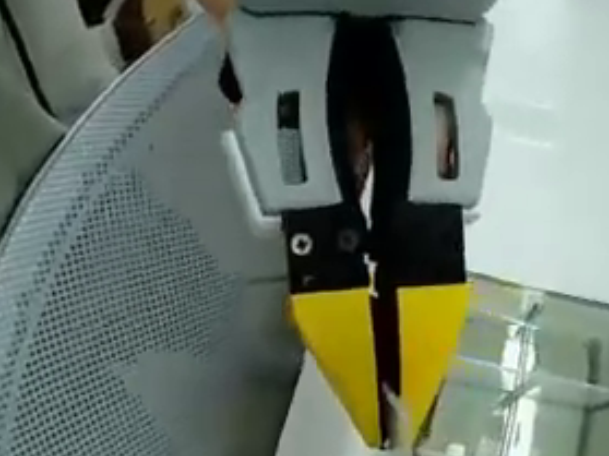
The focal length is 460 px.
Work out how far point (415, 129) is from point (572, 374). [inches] approximately 8.8 inches
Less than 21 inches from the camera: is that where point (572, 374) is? yes
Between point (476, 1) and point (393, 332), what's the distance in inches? approximately 3.8 inches
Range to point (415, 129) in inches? approximately 5.0 inches
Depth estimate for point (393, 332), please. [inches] approximately 4.7 inches
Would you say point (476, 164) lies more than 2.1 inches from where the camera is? yes
